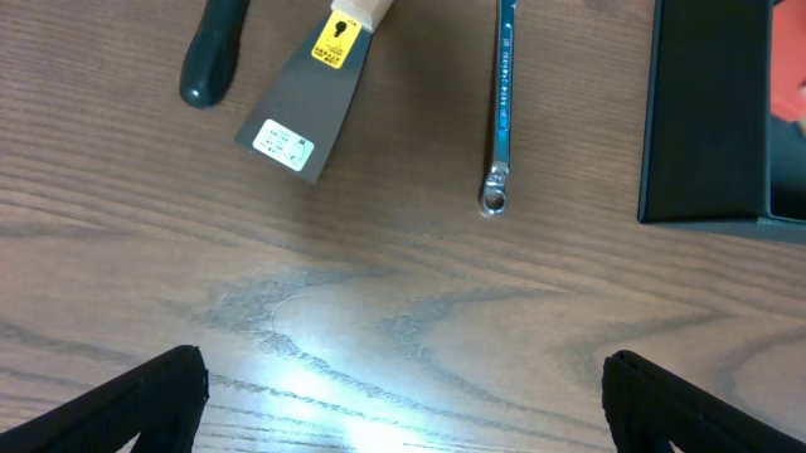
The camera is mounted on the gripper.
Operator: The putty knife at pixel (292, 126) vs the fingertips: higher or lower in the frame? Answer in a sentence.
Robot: The putty knife at pixel (292, 126) is higher in the frame.
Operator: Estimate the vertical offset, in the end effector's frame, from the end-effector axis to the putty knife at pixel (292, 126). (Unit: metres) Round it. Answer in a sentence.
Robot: You'd move 0.02 m up.
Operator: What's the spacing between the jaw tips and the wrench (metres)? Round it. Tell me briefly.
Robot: Something like 0.16 m.
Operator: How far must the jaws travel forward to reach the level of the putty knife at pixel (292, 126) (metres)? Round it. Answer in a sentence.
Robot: I'd say 0.16 m.
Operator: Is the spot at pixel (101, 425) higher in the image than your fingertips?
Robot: No.
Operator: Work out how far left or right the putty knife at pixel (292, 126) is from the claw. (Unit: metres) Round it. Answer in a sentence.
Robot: It's 0.06 m to the left.
